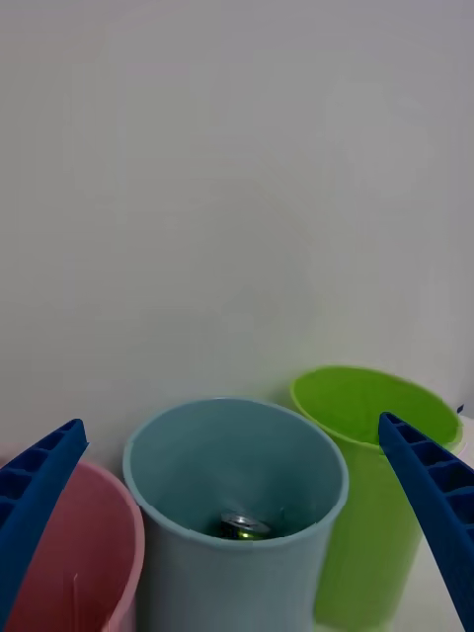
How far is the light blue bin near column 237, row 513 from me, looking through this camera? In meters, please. Maybe 0.379 m.
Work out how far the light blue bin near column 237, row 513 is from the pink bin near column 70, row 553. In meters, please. About 0.160 m.
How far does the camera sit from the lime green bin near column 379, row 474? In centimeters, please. About 32.3 cm from the camera.
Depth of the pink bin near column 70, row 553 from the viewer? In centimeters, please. Around 27.7 cm.
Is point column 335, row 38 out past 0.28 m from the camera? Yes
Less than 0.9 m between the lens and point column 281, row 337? Yes
